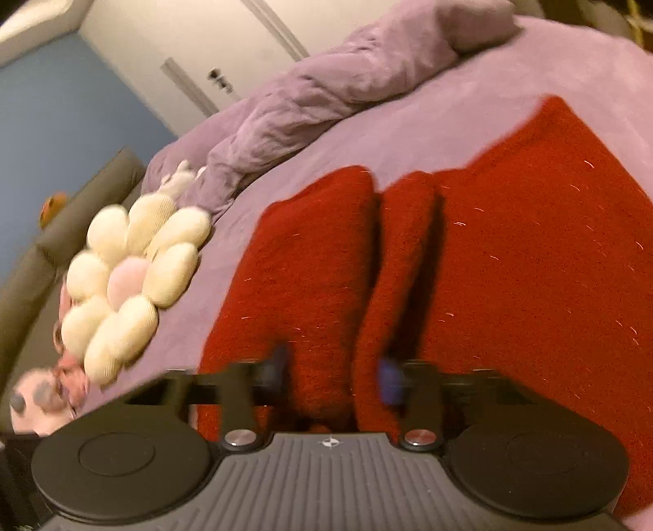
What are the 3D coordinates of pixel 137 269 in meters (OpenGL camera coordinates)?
(-0.505, 0.022, -0.678)

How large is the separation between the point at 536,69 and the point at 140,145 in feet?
7.642

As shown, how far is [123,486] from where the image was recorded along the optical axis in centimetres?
3.4

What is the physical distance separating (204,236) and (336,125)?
41.2 cm

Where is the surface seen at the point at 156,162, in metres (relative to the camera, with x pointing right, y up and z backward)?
(-0.785, 0.516, -1.140)

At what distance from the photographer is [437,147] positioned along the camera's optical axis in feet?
1.086

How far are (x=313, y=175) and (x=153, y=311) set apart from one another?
1.425ft

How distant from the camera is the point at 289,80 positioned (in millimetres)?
644

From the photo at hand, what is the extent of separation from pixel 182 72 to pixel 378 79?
192.7cm

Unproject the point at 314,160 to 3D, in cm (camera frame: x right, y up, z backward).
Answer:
(-3.6, 23.4, -58.1)

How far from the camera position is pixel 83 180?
1.357 m

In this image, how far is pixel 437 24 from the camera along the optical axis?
427 millimetres

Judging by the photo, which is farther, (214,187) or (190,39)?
(190,39)

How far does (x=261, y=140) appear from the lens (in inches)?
28.09

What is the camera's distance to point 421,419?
0.210ft

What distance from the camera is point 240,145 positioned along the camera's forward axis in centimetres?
73.8

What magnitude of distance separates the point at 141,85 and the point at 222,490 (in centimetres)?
271.7

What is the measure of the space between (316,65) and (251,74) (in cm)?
144.9

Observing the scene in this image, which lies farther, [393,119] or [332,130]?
[332,130]

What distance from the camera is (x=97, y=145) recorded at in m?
1.458

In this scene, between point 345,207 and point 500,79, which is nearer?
point 345,207

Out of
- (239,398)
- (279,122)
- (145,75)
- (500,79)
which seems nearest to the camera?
(239,398)

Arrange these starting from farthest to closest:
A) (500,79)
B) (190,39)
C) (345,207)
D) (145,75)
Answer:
(145,75)
(190,39)
(500,79)
(345,207)
